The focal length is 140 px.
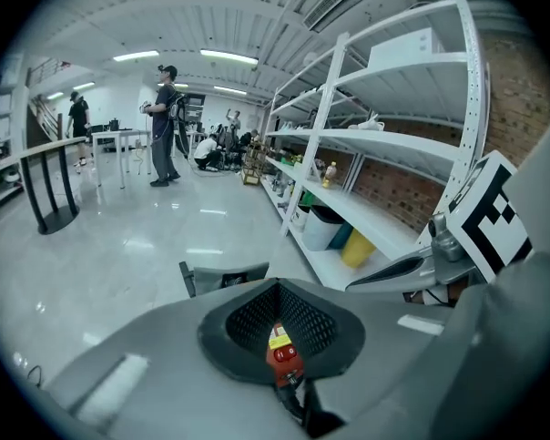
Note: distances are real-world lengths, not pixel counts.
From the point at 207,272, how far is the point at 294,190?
1.01m

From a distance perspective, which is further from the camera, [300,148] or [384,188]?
[300,148]

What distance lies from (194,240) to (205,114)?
5485mm

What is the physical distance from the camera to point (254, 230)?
4.412ft

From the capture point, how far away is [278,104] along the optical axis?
2588 millimetres

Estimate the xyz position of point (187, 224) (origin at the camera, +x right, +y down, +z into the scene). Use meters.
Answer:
(-0.809, 0.049, 1.150)

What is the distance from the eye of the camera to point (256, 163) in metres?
2.60

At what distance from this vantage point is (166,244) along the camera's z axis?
89.0 centimetres

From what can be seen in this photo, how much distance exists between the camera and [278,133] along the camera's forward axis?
1.79 meters

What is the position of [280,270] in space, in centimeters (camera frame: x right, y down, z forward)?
(3.7, 37.7, 100.4)

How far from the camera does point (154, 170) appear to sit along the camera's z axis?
6.585 ft

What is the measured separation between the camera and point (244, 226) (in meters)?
1.37

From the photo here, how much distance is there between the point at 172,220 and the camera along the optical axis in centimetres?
113.1

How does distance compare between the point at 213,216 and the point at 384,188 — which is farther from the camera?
the point at 213,216

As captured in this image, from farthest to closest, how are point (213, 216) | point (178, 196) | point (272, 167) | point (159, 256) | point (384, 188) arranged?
1. point (272, 167)
2. point (178, 196)
3. point (213, 216)
4. point (384, 188)
5. point (159, 256)

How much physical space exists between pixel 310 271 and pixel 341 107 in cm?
165.8

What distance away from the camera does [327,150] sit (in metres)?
1.66

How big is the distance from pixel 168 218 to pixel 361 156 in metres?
1.99

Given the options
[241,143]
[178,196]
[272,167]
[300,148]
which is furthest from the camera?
[241,143]

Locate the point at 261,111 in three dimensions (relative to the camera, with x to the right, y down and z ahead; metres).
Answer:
(-0.553, -4.359, 4.615)

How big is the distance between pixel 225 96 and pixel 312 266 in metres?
6.09

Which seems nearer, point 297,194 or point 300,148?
point 297,194

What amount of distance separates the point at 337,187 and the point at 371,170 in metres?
0.39
